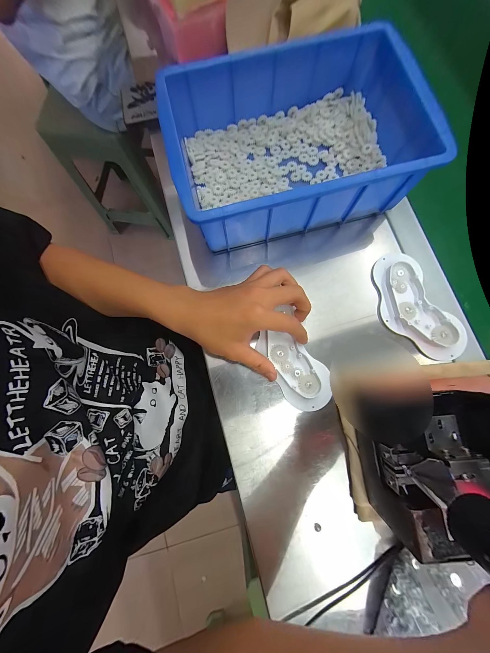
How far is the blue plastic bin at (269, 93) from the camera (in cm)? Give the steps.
Edges: (169, 166), (437, 102)
True span ~ 36.3 cm
Apparent span = sqrt((437 - 169)**2 + (166 - 102)**2) = 276 px
Focal length ~ 220 px
Depth = focal length * true span / apparent span = 220 * 36.3 / 276 = 28.9 cm
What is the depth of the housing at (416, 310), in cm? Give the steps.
Edges: (376, 261), (451, 362)
True span ~ 16.1 cm
Apparent span = sqrt((451 - 376)**2 + (362 - 261)**2) = 126 px
Depth = focal length * true span / apparent span = 220 * 16.1 / 126 = 28.1 cm
